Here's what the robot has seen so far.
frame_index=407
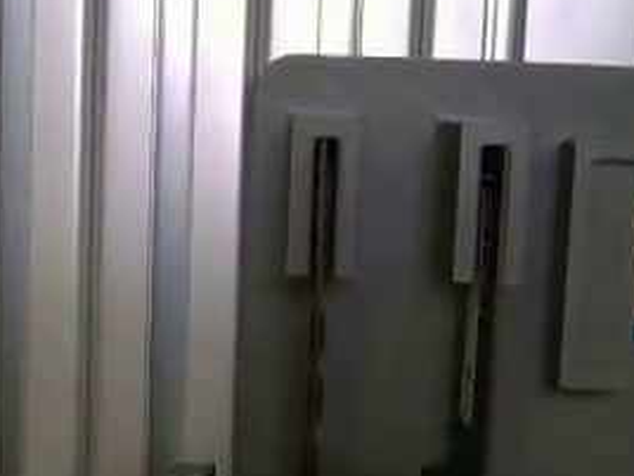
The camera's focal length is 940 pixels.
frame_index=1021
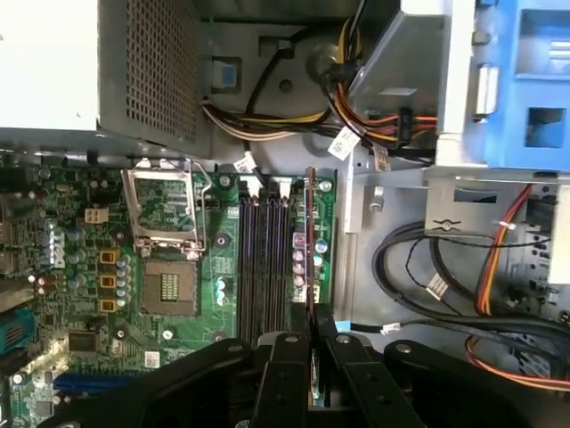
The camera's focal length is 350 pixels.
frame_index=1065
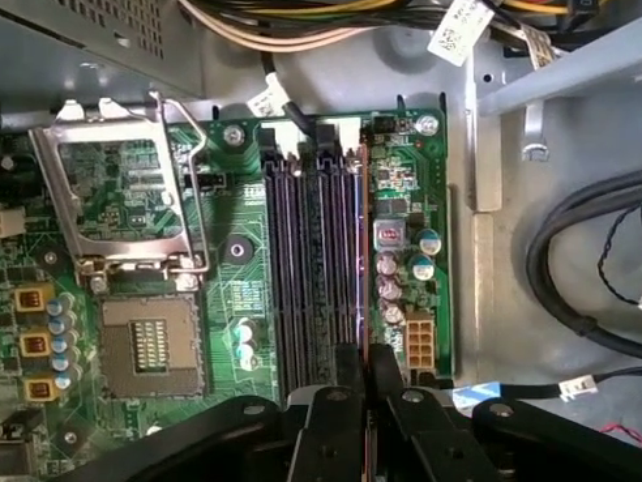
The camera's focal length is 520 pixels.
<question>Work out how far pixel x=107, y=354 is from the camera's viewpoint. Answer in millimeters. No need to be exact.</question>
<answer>206 millimetres</answer>
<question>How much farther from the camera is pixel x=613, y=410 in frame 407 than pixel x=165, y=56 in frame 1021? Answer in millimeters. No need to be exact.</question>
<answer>69 millimetres</answer>
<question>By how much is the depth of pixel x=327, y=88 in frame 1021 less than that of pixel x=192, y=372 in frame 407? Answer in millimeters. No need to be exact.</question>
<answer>33 millimetres</answer>
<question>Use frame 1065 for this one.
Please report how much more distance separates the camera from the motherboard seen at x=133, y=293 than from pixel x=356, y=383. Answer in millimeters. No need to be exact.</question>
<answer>68 millimetres</answer>
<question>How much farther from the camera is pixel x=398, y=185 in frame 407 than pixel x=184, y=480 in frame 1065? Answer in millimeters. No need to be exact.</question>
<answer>128 millimetres</answer>
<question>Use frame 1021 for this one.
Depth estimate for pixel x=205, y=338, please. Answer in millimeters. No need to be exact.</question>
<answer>264 millimetres</answer>
